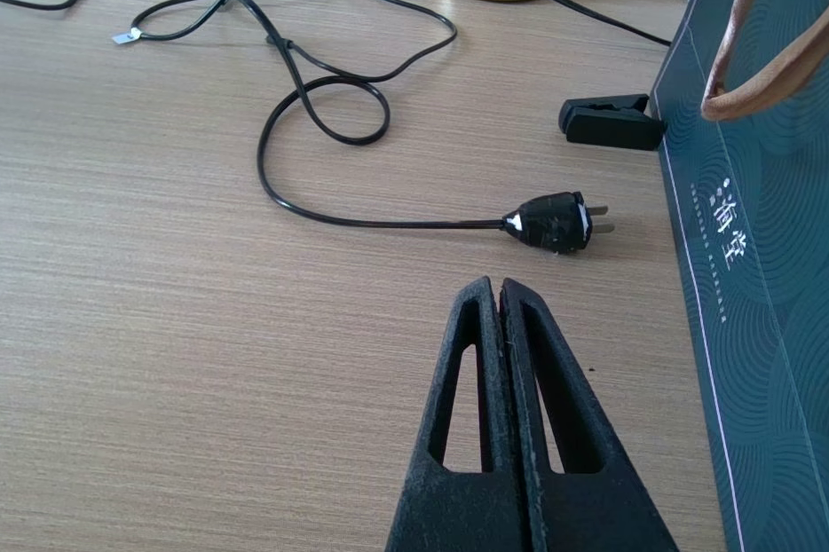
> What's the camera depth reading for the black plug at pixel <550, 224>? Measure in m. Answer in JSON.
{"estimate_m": 0.243}
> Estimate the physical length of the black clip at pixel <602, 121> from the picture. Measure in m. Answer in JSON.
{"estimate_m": 0.051}
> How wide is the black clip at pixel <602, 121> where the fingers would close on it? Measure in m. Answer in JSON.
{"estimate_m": 0.024}
